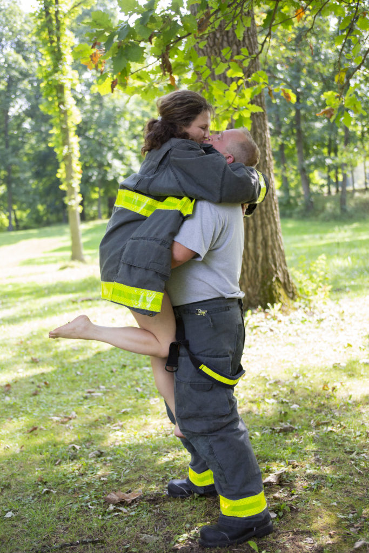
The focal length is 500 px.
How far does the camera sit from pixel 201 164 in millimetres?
2412

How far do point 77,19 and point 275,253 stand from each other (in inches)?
1252

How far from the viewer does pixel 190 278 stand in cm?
263

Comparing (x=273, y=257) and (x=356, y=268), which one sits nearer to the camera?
(x=273, y=257)

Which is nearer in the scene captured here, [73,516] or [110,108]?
[73,516]

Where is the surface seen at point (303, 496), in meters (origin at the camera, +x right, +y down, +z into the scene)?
(0.73, 1.35, 3.09)

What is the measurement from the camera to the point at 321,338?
618cm

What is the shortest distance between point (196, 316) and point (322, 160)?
28.0m

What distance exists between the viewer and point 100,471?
3656 millimetres

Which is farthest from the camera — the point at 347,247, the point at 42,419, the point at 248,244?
the point at 347,247

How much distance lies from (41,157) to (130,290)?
38.8 m

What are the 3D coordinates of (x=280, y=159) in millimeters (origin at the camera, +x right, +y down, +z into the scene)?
(6096, -7456, 32094)

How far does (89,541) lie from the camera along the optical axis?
280cm

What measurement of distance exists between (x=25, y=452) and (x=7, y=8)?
36.8 meters

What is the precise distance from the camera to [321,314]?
7059 mm

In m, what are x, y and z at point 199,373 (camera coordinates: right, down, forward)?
(0.08, 0.50, 2.58)

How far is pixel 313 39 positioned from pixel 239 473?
62.6ft

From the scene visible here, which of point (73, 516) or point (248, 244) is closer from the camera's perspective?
point (73, 516)

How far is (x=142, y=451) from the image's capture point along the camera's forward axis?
3918 mm

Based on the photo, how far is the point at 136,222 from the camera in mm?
2564

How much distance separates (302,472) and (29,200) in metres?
40.7

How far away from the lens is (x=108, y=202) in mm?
43406

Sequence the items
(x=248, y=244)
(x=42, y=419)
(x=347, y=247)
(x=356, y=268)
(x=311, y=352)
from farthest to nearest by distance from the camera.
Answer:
(x=347, y=247) → (x=356, y=268) → (x=248, y=244) → (x=311, y=352) → (x=42, y=419)
